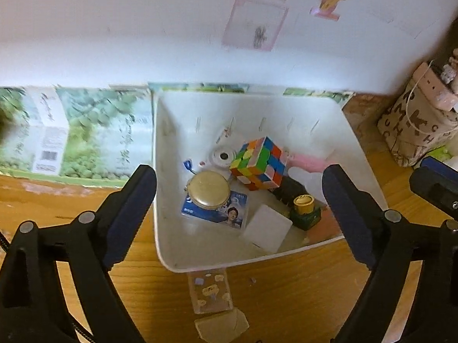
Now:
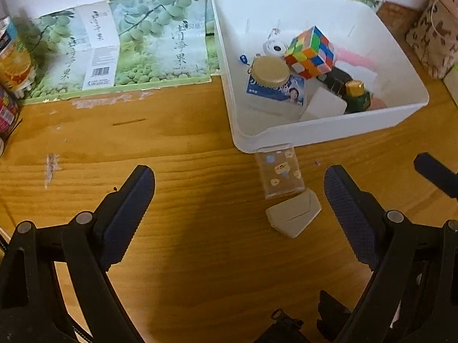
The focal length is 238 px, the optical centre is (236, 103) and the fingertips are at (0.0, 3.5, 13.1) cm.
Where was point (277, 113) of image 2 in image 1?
[211, 235]
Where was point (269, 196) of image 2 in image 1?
[198, 313]
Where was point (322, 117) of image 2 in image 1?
[259, 241]
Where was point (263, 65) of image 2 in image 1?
[200, 185]
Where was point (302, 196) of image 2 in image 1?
[229, 316]
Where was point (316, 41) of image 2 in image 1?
[264, 156]
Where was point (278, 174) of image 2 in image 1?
[206, 295]
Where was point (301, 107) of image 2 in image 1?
[238, 229]
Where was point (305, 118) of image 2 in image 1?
[239, 244]
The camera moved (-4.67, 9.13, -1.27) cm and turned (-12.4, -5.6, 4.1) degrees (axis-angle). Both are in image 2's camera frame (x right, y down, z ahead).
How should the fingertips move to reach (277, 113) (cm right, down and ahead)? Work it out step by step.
Same point in image 1: (211, 235)
Lens distortion: too large to triangulate
Estimated depth ≈ 32.8 cm
Right of the camera = (x - centre x) · depth / focal length = (277 - 236) · 32.8 / 238 = 5.7 cm
Down from the camera = (y - centre y) · depth / focal length = (113 - 103) · 32.8 / 238 = 1.4 cm
From the fingertips = (right, down, depth) - fingertips = (5.7, 1.4, 32.8) - (0.0, 3.5, 13.1) = (5.7, -2.1, 19.7) cm
Would the fingertips close on that exact spot? no
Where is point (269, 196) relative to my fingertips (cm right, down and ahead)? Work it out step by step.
Same point in image 1: (198, 313)
Lens distortion: too large to triangulate
Estimated depth ≈ 25.1 cm
Right of the camera ≈ 3.7 cm
Down from the camera ≈ 10.4 cm
From the fingertips = (right, down, depth) - fingertips = (3.7, 10.4, 25.1) - (0.0, 3.5, 13.1) = (3.7, 6.9, 12.0) cm
Would the fingertips close on that exact spot? no
